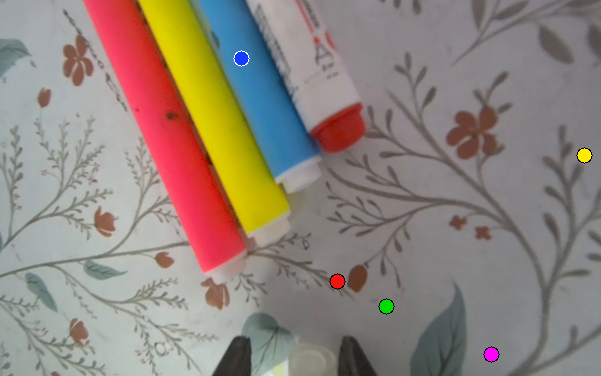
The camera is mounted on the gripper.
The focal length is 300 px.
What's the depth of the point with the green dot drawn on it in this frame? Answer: 9.2 cm
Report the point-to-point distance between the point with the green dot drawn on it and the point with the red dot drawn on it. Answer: 1.6 cm
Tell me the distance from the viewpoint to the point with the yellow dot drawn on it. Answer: 7.4 cm
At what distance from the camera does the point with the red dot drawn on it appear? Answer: 9.6 cm
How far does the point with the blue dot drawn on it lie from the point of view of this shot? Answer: 8.1 cm
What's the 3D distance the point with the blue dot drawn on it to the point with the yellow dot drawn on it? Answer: 9.1 cm
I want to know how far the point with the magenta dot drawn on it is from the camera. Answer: 8.6 cm
